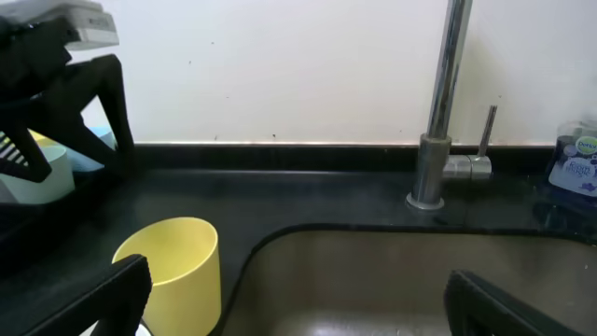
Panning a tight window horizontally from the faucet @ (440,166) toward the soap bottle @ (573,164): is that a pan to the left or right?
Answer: right
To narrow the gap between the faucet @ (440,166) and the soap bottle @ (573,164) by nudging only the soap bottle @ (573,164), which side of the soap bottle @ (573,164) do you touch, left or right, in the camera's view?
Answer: right
